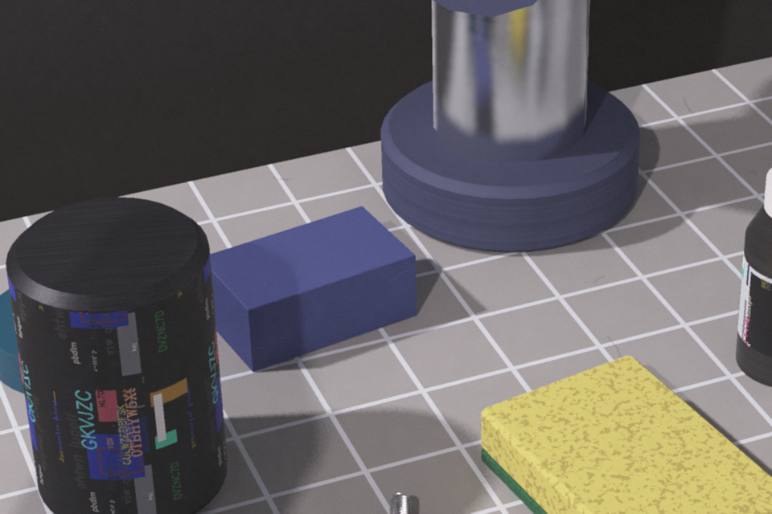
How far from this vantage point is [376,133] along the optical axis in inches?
46.56

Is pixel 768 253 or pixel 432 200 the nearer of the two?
pixel 768 253

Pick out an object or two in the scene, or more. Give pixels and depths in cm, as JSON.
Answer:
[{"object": "block", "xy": [311, 287], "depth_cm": 89.5}]

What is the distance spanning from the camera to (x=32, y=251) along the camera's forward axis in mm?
779

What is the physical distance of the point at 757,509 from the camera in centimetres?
77.8

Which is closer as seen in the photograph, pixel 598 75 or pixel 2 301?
pixel 2 301

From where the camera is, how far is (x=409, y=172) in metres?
0.972

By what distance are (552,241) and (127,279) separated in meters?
0.264

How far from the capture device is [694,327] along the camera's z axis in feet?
3.017

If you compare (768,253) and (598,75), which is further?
(598,75)

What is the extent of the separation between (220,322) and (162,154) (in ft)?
0.794

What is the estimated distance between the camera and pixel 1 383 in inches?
35.35

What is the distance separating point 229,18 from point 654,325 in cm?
31.4

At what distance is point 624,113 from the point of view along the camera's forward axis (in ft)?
3.299

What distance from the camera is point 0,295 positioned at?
919 mm

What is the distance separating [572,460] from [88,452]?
0.590 feet

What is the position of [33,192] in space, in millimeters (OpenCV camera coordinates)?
(-184, -34, 1123)

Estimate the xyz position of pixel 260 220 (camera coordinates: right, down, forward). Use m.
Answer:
(-0.059, -0.017, 1.000)
